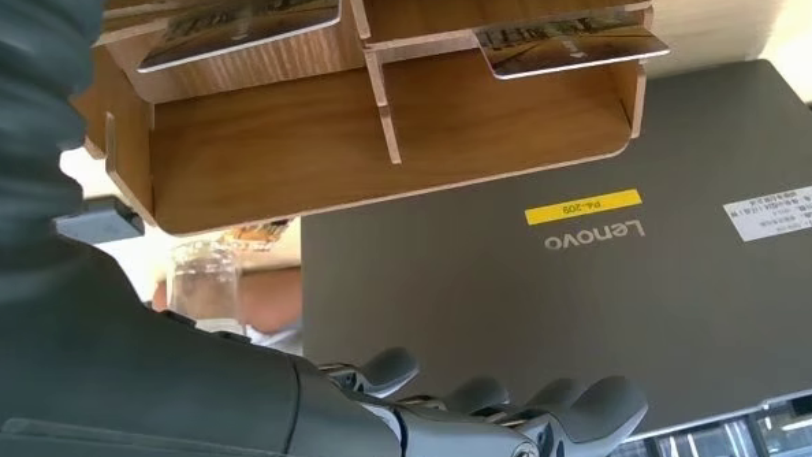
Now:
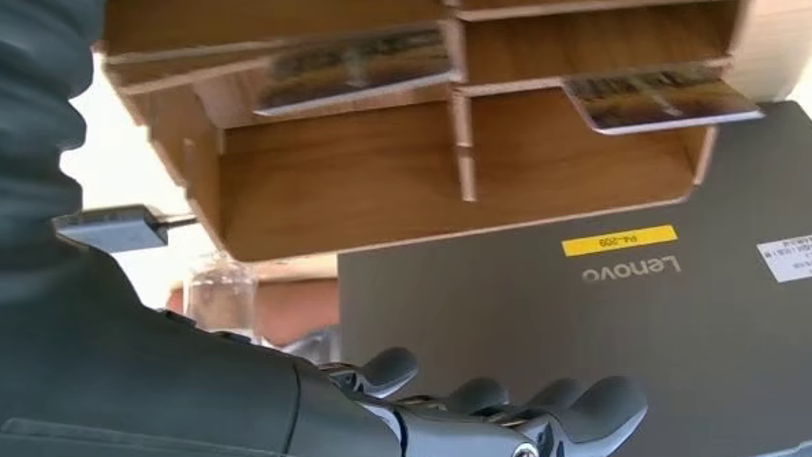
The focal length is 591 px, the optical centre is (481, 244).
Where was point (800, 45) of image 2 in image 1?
[764, 1]
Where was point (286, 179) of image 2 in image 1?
[217, 151]
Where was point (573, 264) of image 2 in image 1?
[535, 233]
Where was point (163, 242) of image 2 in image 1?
[139, 232]
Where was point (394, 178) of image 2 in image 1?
[325, 145]
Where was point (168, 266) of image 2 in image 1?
[148, 255]
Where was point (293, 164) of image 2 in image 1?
[224, 136]
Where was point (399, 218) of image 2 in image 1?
[329, 184]
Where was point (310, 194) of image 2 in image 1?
[241, 165]
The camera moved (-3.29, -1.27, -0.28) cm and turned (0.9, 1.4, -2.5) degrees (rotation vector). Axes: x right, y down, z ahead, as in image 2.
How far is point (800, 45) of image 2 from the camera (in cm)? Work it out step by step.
Same point in image 1: (764, 1)
Lens distortion: small
With the camera's turn undone = (764, 1) rotated by (-0.9, -1.4, 2.5) degrees = (755, 26)
Shift in x = 755 - 800 = -45 px
Pixels from centre = 755 - 481 = 274 px
Depth = (focal length * move right - pixels from centre * move ahead) / shift = (591 * (-3.29) - 274 * (-0.28)) / (-45) = (-1944.39 - (-76.72)) / (-45) = -1867.67 / (-45) = 41.5 cm
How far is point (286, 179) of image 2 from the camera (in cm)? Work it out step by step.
Same point in image 1: (217, 151)
Lens distortion: small
With the camera's turn undone = (217, 151) rotated by (-0.9, -1.4, 2.5) degrees = (204, 148)
Shift in x = 204 - 286 = -82 px
Pixels from centre = 204 - 481 = -277 px
Depth = (focal length * move right - pixels from centre * move ahead) / shift = (591 * (-3.29) - (-277) * (-0.28)) / (-82) = (-1944.39 - 77.56) / (-82) = -2021.95 / (-82) = 24.7 cm
